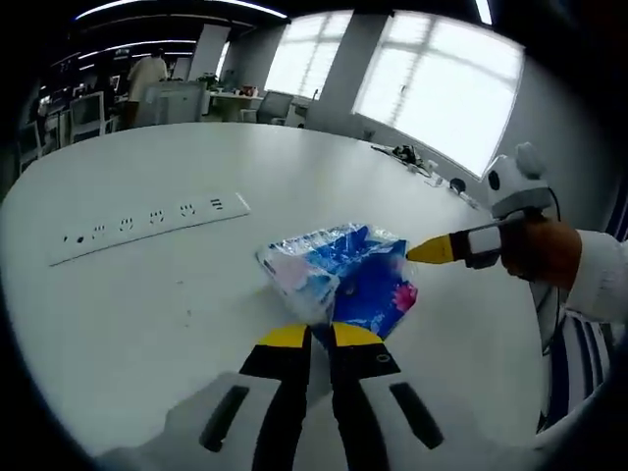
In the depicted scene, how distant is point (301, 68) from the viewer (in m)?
2.643

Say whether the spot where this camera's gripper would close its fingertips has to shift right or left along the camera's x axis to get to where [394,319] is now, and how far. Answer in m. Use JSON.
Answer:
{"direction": "right", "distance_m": 0.063}

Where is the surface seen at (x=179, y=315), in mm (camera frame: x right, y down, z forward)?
(-108, 63, 122)

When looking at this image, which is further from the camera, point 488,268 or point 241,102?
point 241,102

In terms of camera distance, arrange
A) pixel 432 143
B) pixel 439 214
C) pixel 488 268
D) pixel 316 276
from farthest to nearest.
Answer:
pixel 432 143 > pixel 439 214 > pixel 488 268 > pixel 316 276

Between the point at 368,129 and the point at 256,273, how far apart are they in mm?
2436

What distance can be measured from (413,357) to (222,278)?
19.1cm

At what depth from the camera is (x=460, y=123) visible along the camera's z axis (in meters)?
1.491

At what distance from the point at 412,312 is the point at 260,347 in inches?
7.11

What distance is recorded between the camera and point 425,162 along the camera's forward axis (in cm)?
128.9

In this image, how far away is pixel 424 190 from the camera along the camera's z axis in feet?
2.290

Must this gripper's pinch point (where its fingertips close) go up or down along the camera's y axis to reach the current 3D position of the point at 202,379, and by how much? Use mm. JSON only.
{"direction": "down", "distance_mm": 46}

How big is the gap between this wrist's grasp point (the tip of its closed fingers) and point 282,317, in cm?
4.7

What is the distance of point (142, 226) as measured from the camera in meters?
0.169

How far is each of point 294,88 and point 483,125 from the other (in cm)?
288.6

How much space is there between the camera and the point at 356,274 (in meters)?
0.145

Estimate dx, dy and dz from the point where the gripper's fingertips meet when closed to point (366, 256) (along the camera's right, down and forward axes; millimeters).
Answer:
(38, -32, 31)

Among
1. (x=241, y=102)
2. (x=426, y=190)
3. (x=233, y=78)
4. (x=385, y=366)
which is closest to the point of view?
(x=385, y=366)

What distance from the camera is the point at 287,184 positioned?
1.160ft

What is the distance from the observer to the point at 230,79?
3.962 metres

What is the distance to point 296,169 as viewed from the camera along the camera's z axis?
1.408 ft

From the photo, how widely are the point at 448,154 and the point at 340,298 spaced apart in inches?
86.07

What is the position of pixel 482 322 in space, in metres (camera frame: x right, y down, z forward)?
(0.242, 0.133, 0.216)

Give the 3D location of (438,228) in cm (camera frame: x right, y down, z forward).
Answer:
(28.1, -1.2, 43.7)

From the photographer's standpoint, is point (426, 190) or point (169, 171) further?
point (426, 190)

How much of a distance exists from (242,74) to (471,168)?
5.198 m

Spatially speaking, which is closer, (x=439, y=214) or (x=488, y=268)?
(x=488, y=268)
